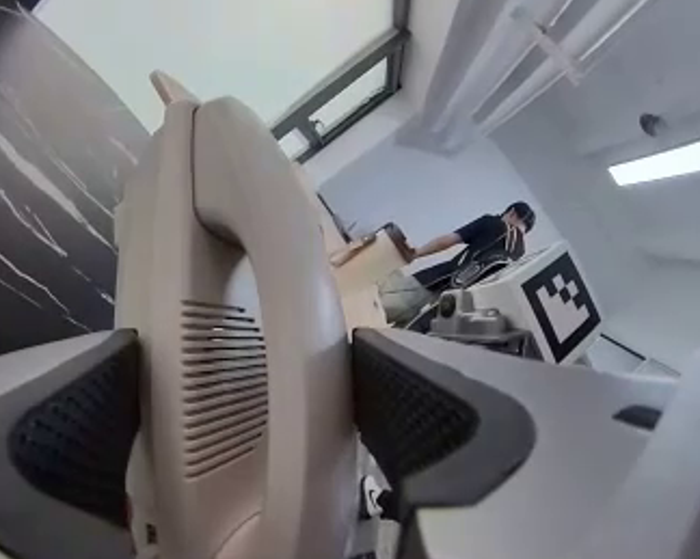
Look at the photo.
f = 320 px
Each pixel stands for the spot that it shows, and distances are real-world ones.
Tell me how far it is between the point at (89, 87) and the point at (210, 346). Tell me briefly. Straight line: 15.6 inches.
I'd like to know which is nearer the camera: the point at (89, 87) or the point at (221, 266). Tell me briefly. Going with the point at (221, 266).
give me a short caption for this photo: gripper holding a beige plastic handled object
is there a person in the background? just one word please yes
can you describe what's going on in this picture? a gripper with two dark textured pads is holding a beige plastic object with a curved handle and a row of vent-like slots. behind it, a person in a dark t-shirt and cap is reaching toward something in a white-walled room. there's also a white box with a black and white square marker, a window and a bright ceiling light.
